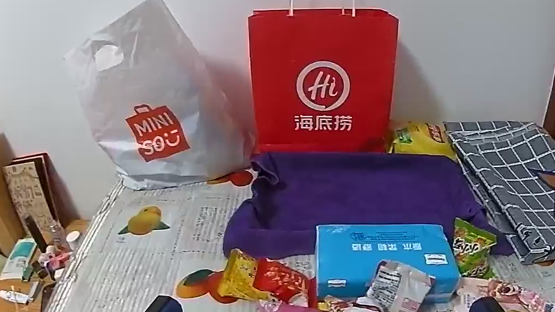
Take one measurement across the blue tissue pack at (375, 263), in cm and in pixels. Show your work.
Real size ≈ 15.2 cm
Endpoints: (316, 263), (455, 263)
Size in the image = 455 − 316 = 139 px
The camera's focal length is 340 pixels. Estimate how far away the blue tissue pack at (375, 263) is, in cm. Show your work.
Distance from the camera = focal length × real size / size in the image = 340 × 15.2 / 139 = 37.2 cm
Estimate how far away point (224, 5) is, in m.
0.527
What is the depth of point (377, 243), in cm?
37.3
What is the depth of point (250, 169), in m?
0.606
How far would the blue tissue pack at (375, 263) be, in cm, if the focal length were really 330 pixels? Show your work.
Distance from the camera = focal length × real size / size in the image = 330 × 15.2 / 139 = 36.1 cm
